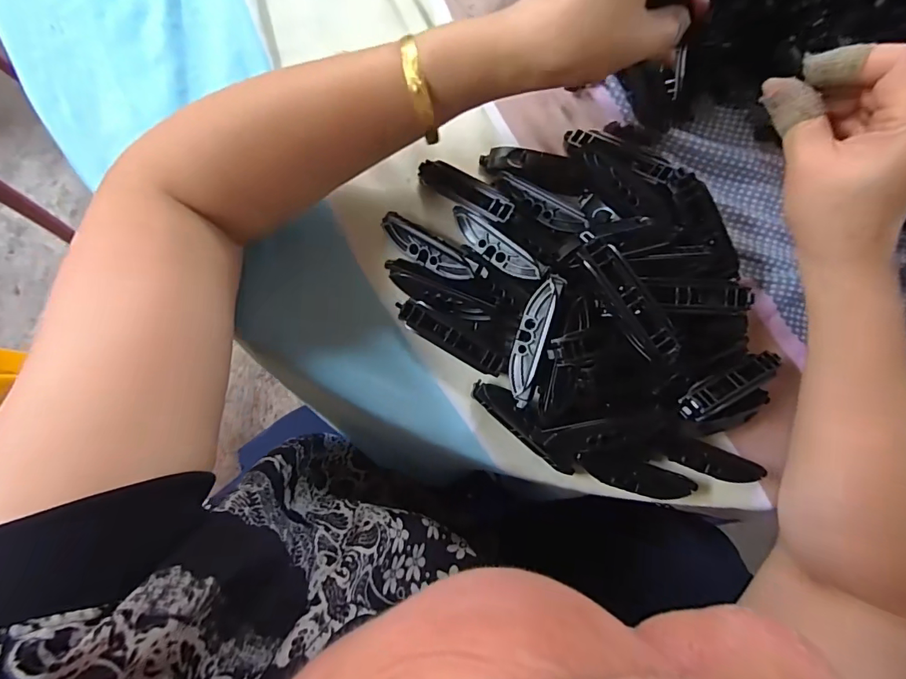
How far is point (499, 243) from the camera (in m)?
0.29
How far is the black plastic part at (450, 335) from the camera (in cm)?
29.6
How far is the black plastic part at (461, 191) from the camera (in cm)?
30.0
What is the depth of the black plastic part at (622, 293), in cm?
25.0
